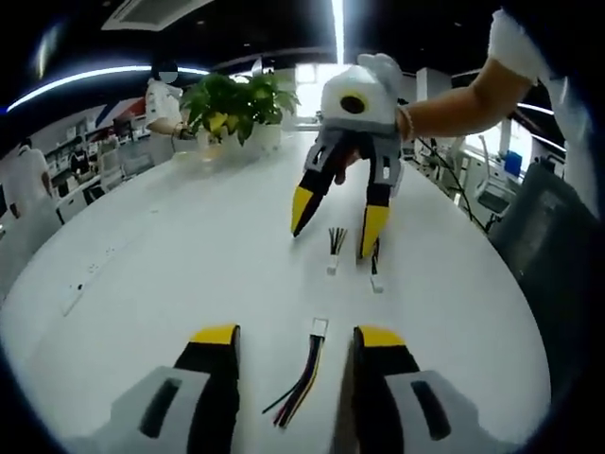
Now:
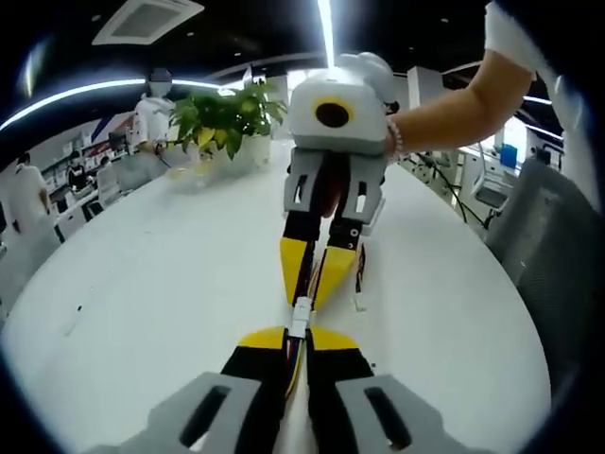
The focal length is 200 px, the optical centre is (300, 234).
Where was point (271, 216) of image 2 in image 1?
[284, 200]
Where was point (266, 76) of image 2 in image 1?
[274, 68]
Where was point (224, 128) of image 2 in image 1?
[236, 114]
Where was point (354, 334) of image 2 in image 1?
[372, 313]
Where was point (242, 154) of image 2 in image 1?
[252, 141]
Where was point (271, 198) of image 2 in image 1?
[283, 183]
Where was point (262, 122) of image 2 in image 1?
[273, 111]
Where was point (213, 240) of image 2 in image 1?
[225, 221]
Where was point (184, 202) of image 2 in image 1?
[193, 185]
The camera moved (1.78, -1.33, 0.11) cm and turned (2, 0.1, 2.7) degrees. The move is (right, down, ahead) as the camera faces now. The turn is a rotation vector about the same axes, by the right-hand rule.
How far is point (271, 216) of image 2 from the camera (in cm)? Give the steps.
Same point in image 1: (284, 200)
Lens distortion: small
With the camera's turn undone = (284, 200) rotated by (-2, -0.1, -2.7) degrees = (282, 208)
Shift in x = 282 − 271 = 11 px
Pixels from centre = 282 − 300 = -18 px
Depth = (focal length × move right − pixels from centre × move ahead) ÷ shift = (200 × 1.78 − (-18) × 0.11) ÷ 11 = (356 − (-1.98)) ÷ 11 = 357.98 ÷ 11 = 32.5 cm
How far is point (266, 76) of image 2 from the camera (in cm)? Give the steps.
Same point in image 1: (274, 68)
Lens distortion: too large to triangulate
Depth by eye ≈ 422.3 cm
